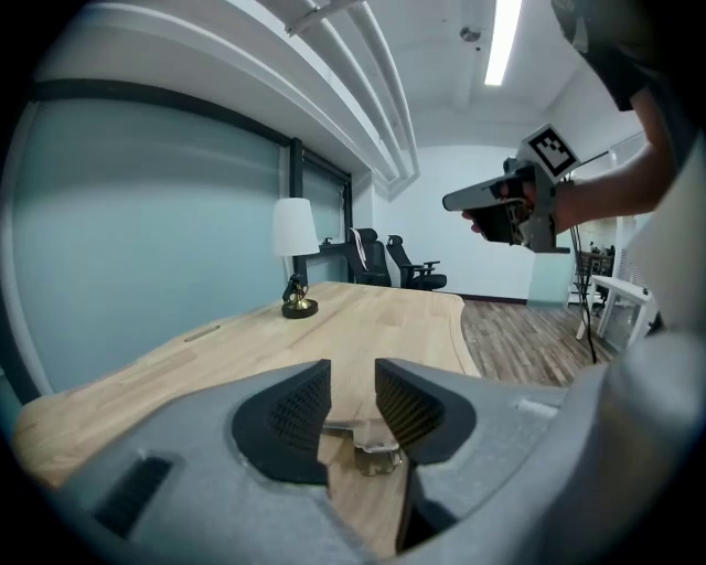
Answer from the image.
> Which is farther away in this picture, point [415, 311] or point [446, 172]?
The farther one is point [446, 172].
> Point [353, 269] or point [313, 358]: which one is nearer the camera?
Point [313, 358] is in front.
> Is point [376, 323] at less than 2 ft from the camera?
yes
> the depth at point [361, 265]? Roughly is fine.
Around 5 ft.
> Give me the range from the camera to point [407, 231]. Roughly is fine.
Approximately 8 ft.
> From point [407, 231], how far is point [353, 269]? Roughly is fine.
approx 5 ft
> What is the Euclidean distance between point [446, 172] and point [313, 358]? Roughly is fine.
The distance is about 10 ft.
